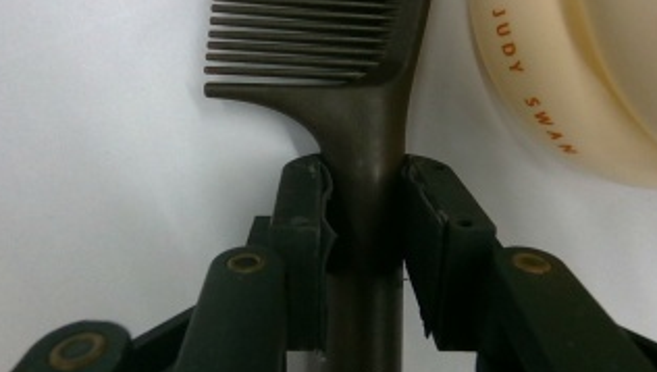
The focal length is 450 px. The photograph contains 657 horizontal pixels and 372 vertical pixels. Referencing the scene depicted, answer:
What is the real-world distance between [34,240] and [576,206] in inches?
5.38

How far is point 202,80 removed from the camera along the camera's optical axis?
101 mm

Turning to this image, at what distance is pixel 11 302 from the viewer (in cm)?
9.7

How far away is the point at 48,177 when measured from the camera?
0.096 m

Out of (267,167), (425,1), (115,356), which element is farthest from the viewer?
(267,167)

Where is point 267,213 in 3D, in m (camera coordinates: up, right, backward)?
(-0.006, -0.014, -0.107)

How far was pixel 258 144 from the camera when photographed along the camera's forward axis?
0.345 feet

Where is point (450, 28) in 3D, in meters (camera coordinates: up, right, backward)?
(0.040, 0.031, -0.113)

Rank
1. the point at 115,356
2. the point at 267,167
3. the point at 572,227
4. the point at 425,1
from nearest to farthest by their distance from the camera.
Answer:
the point at 115,356 < the point at 425,1 < the point at 267,167 < the point at 572,227

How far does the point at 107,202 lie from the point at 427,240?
70 mm

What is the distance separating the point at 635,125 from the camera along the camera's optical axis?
0.086 m

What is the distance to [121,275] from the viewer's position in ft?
0.334

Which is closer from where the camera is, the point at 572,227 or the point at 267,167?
the point at 267,167

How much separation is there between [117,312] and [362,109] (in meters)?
0.072

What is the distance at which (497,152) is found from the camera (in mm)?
120

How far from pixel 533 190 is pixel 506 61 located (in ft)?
0.138

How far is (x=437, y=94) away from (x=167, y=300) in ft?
0.269

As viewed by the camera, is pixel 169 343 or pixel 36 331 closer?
pixel 169 343

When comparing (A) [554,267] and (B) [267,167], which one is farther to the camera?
(B) [267,167]

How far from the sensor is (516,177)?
12.2 cm

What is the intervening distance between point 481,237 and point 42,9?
0.318 feet

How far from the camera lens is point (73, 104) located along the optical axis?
0.313 feet

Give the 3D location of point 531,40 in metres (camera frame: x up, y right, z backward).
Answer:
(0.029, 0.041, -0.089)
